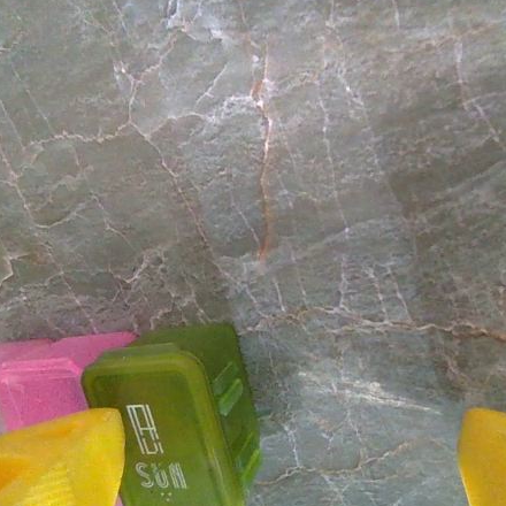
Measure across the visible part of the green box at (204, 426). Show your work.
True span ≈ 3.0 cm
Edge pixels: (125, 447), (256, 413)
Apparent span = √((256 − 125)² + (447 − 413)²) = 135 px
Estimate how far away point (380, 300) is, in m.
0.095
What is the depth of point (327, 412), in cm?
10.6
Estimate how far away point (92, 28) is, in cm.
10.0
